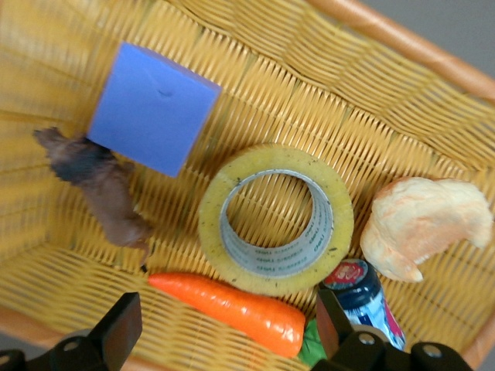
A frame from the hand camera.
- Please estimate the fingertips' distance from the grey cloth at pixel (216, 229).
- The camera can't see the grey cloth from here.
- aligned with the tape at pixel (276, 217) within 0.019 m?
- Nope
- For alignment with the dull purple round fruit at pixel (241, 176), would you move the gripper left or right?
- This photo doesn't show any dull purple round fruit.
